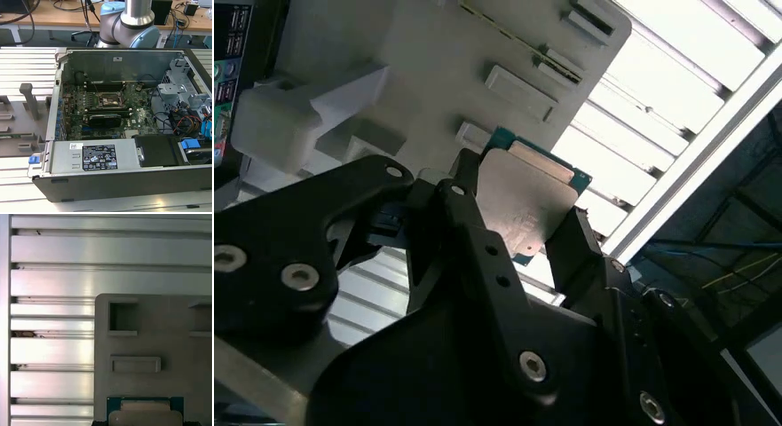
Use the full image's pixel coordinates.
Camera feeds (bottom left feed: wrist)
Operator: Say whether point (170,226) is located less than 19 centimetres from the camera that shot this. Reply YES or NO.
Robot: NO
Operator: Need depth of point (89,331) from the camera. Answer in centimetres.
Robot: approximately 30.6 centimetres
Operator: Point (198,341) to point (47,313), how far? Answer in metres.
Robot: approximately 0.179 metres
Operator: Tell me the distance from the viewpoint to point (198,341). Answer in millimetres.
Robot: approximately 290 millimetres
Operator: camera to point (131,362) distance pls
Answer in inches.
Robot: approximately 11.1 inches
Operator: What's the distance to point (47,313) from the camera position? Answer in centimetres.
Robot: approximately 31.1 centimetres
